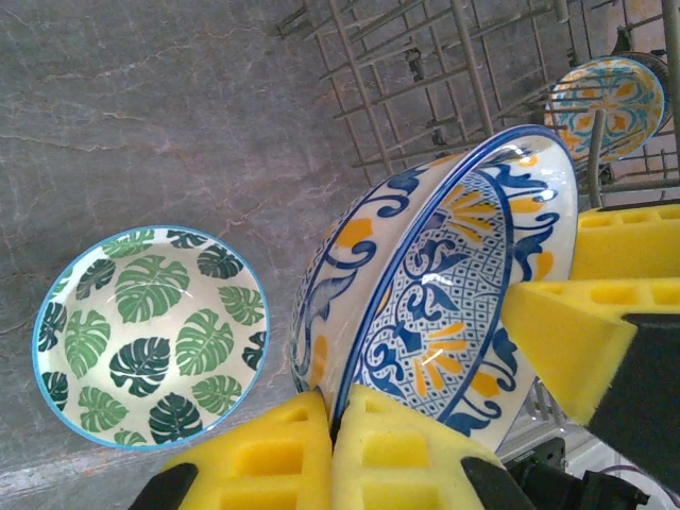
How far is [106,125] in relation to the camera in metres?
0.258

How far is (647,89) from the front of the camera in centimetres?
45.9

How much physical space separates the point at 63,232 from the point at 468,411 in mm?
241

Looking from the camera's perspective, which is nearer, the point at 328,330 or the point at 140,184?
the point at 328,330

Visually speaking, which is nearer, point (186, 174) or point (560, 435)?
point (186, 174)

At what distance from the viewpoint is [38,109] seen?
9.34 inches

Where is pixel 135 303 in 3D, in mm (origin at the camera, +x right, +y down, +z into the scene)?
(-125, 30, 260)

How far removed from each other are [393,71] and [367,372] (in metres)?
0.332

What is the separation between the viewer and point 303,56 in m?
0.341

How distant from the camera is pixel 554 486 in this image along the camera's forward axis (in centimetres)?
49.7

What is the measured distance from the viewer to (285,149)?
333mm

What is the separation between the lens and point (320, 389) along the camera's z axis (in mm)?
86

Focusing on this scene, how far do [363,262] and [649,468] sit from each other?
0.095m

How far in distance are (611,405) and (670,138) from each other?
2.526 ft

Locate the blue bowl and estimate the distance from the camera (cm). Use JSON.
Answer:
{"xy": [447, 308], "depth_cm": 17.3}

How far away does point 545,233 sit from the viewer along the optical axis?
0.495 ft

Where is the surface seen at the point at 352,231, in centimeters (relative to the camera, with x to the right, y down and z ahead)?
(0.4, -0.6, 9.8)

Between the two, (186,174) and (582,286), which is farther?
(186,174)
